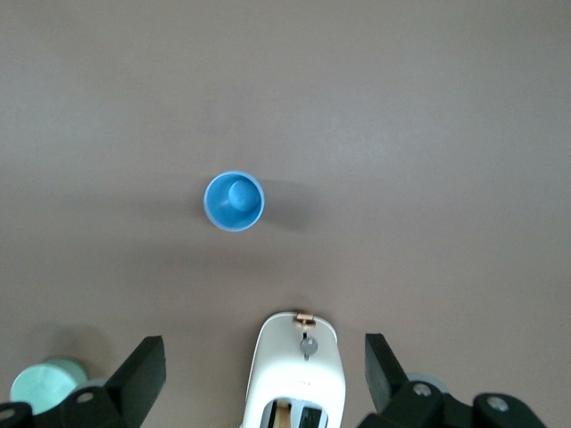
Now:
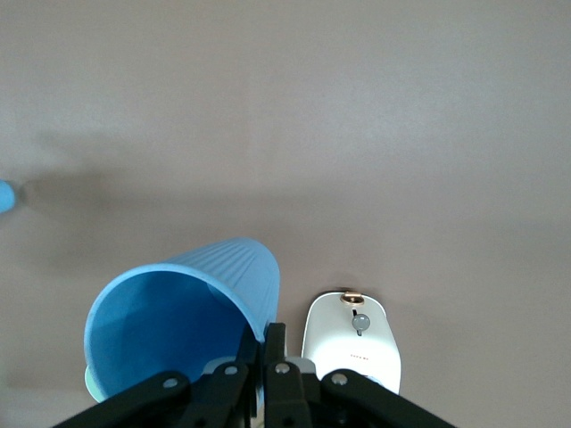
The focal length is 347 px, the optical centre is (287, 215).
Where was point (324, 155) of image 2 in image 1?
[285, 175]
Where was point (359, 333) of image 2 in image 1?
[307, 358]
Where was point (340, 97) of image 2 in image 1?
[304, 120]
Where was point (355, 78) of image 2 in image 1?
[320, 103]
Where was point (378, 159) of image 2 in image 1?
[338, 183]
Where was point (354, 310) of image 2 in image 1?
[305, 333]
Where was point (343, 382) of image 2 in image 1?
on the gripper
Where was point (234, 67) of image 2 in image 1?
[201, 79]
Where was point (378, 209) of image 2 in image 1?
[335, 233]
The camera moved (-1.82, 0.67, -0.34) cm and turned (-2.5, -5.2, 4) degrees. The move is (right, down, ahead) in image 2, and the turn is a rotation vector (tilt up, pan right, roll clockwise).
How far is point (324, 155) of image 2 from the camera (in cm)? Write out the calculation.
Match in image 1: (285, 175)
Lens distortion: small
With the camera's turn undone = (285, 175) rotated by (2.5, 5.2, -4) degrees = (313, 159)
Shift in x = 313 − 324 = -11 px
Pixels from centre = 313 − 287 = 26 px
Depth = (focal length × move right − pixels from centre × move ahead) / shift = (347 × (-1.82) − 26 × (-0.34)) / (-11) = (-631.54 − (-8.84)) / (-11) = -622.7 / (-11) = 56.6 cm
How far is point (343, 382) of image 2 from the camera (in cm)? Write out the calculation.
Match in image 1: it moves with the camera, so can't triangulate
Depth by eye ≈ 10.6 cm
